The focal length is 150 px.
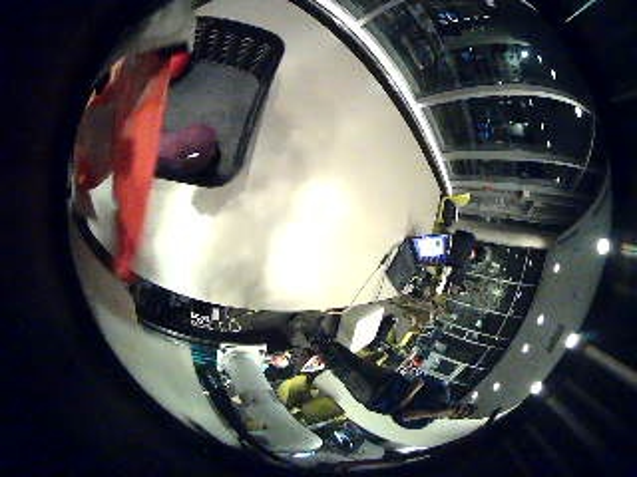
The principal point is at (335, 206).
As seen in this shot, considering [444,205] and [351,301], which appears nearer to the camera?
[351,301]

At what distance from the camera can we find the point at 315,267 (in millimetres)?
436

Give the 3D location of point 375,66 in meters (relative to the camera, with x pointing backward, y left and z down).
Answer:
(-1.162, -0.378, -1.357)

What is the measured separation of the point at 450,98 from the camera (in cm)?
130.7

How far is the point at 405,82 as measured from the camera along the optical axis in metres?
1.424

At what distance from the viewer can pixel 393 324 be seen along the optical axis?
214.0 cm

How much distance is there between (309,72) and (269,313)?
1524 millimetres

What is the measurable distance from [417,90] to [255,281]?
8.405 feet

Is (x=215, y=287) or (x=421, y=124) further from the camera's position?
(x=421, y=124)

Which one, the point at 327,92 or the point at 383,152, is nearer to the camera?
the point at 327,92

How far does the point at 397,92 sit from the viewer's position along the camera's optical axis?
1378mm

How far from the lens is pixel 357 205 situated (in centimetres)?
52.5

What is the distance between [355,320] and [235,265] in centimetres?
149.5

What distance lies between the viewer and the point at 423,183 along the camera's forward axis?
910mm

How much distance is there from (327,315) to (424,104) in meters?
2.827

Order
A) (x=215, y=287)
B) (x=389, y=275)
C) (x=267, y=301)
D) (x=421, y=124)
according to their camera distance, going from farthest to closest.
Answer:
(x=421, y=124) → (x=389, y=275) → (x=267, y=301) → (x=215, y=287)

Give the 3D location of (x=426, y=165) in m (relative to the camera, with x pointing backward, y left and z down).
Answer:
(-0.942, -0.625, -0.239)

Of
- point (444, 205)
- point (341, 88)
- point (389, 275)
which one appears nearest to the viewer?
point (341, 88)

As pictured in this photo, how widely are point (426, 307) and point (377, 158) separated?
69.51 inches

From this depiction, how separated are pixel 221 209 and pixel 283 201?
14.5cm

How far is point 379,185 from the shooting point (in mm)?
597

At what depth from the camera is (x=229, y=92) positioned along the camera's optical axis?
0.235 metres

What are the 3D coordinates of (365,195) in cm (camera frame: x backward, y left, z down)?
(-54.7, -10.1, -1.6)
